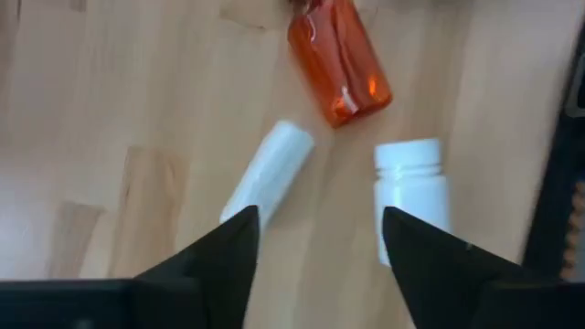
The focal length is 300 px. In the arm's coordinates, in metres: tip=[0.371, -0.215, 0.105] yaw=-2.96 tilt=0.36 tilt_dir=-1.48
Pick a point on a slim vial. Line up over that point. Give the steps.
Slim vial: at (270, 169)
Where the gripper would land: (302, 192)
Offset right in the image ≈ -0.024 m
Offset up in the image ≈ 0.019 m
Image right, in the arm's axes = (cos(yaw), sin(yaw)) = (cos(-2.96), sin(-2.96)) = (-0.984, -0.181)
Image up, in the arm's axes = (-sin(yaw), cos(yaw)) = (0.181, -0.984)
Move = offset right * image right + offset up * image up = -0.024 * (-0.984, -0.181) + 0.019 * (0.181, -0.984) = (0.027, -0.014) m
New position = tip + move = (0.371, -0.215) + (0.027, -0.014) = (0.398, -0.229) m
Distance to move = sqrt(0.027^2 + (-0.014)^2) = 0.030 m
Lined up before the move (within 0.02 m)? 0.030 >= 0.02, so no
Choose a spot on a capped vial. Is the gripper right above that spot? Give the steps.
Capped vial: at (412, 197)
Where the gripper would land: (302, 192)
Offset right in the image ≈ 0.068 m
Offset up in the image ≈ 0.001 m
Image right, in the arm's axes = (cos(yaw), sin(yaw)) = (cos(-2.96), sin(-2.96)) = (-0.984, -0.181)
Image up, in the arm's axes = (-sin(yaw), cos(yaw)) = (0.181, -0.984)
Move = offset right * image right + offset up * image up = 0.068 * (-0.984, -0.181) + 0.001 * (0.181, -0.984) = (-0.067, -0.013) m
New position = tip + move = (0.371, -0.215) + (-0.067, -0.013) = (0.304, -0.228) m
Distance to move = sqrt((-0.067)^2 + (-0.013)^2) = 0.068 m
Lined up (within 0.02 m)? 0.068 >= 0.02, so no
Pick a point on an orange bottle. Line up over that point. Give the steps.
Orange bottle: at (340, 59)
Where the gripper would land: (302, 192)
Offset right in the image ≈ 0.024 m
Offset up in the image ≈ 0.093 m
Image right, in the arm's axes = (cos(yaw), sin(yaw)) = (cos(-2.96), sin(-2.96)) = (-0.984, -0.181)
Image up, in the arm's axes = (-sin(yaw), cos(yaw)) = (0.181, -0.984)
Move = offset right * image right + offset up * image up = 0.024 * (-0.984, -0.181) + 0.093 * (0.181, -0.984) = (-0.007, -0.096) m
New position = tip + move = (0.371, -0.215) + (-0.007, -0.096) = (0.364, -0.311) m
Distance to move = sqrt((-0.007)^2 + (-0.096)^2) = 0.096 m
Lined up before the move (within 0.02 m)? 0.096 >= 0.02, so no
